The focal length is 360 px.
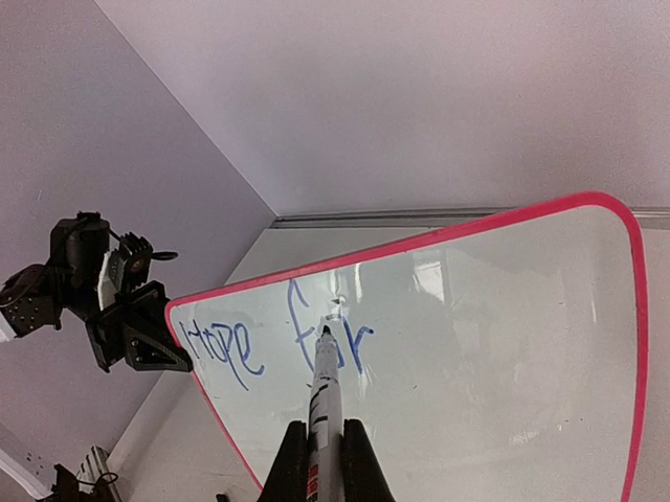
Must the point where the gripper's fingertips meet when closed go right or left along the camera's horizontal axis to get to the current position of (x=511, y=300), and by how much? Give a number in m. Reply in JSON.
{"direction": "right", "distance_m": 0.083}

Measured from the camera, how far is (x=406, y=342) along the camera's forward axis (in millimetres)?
187

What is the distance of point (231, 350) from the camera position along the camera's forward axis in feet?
0.886

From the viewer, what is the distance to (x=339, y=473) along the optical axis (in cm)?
7.3

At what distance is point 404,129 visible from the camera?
0.523 metres

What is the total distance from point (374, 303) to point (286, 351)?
3.24 inches

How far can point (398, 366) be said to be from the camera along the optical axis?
0.640ft

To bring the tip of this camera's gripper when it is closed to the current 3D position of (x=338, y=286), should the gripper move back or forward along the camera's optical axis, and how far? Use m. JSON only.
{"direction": "forward", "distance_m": 0.101}

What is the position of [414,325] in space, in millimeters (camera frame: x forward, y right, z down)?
(181, 45, 38)

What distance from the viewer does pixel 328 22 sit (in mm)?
433

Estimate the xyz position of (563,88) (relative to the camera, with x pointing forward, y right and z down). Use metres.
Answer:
(0.332, 0.279, -0.193)

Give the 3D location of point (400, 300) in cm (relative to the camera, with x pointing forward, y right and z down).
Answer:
(18.0, 3.7, 2.5)

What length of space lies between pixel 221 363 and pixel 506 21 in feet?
1.494

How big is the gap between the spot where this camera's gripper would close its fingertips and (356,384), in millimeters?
125

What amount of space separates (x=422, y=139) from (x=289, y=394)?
424mm

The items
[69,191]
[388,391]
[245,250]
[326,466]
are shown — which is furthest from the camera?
[245,250]

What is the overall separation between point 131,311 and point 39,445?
23.91 inches

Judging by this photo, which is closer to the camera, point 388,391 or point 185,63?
point 388,391

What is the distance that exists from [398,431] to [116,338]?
27.5cm

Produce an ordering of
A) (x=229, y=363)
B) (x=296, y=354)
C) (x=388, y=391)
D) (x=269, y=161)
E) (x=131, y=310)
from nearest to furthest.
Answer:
(x=388, y=391) < (x=296, y=354) < (x=229, y=363) < (x=131, y=310) < (x=269, y=161)

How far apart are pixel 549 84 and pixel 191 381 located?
76.8 cm

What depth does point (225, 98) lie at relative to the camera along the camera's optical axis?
26.71 inches

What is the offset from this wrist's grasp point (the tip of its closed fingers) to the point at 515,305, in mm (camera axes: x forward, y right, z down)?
(58, 86, -26)

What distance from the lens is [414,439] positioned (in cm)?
20.8

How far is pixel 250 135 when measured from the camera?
2.419 ft

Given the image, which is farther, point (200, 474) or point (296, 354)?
point (200, 474)
